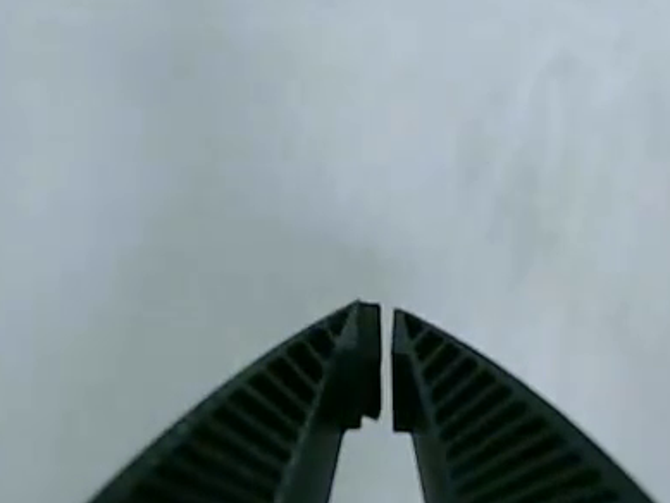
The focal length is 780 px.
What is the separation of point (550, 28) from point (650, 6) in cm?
2.3

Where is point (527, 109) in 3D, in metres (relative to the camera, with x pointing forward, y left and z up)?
(0.177, -0.045, 0.033)

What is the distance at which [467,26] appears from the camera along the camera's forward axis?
0.612ft

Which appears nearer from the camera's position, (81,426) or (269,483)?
(269,483)

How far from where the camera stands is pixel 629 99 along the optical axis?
16.8 cm

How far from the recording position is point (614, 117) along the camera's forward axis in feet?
0.553

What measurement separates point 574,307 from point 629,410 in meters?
0.024

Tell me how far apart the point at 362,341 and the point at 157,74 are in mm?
124

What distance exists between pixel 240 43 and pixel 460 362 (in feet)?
0.421

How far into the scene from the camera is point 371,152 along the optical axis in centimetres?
19.0

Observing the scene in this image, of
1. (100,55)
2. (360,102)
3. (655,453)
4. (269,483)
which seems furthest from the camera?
(100,55)

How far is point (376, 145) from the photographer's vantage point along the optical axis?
19.0 centimetres

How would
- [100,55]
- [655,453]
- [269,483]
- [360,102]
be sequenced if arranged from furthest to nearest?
1. [100,55]
2. [360,102]
3. [655,453]
4. [269,483]

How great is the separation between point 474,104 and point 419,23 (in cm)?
2.7

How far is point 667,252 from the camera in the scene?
15.9 centimetres

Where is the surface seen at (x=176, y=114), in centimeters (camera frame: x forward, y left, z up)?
(21.5, 4.3, 3.7)

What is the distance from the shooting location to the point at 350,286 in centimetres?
18.5

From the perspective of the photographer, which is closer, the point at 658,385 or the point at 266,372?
the point at 266,372

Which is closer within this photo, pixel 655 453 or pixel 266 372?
pixel 266 372

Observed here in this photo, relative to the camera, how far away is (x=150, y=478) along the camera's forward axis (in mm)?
95

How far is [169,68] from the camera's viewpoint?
0.717 ft

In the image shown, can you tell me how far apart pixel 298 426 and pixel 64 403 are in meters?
0.122

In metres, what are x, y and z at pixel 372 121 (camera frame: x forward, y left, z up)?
(0.192, -0.009, 0.032)
